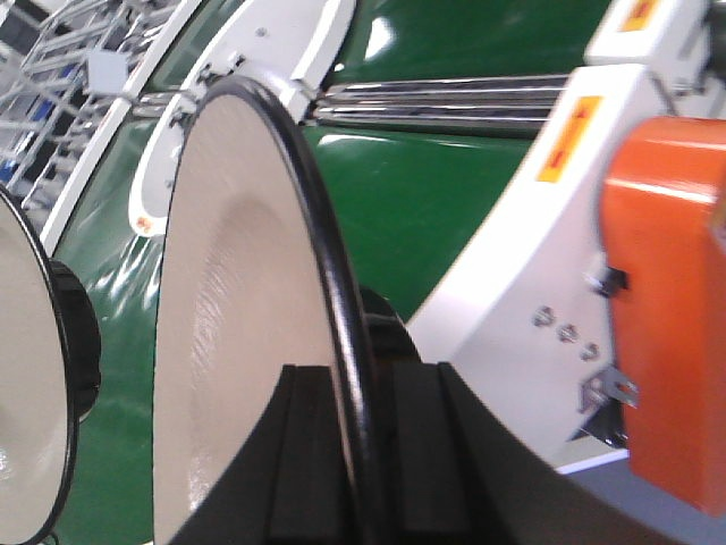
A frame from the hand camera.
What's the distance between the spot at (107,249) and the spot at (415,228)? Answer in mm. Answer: The distance is about 883 millimetres.
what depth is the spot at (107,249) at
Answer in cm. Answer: That's 122.9 centimetres.
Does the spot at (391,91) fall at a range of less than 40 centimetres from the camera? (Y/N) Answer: N.
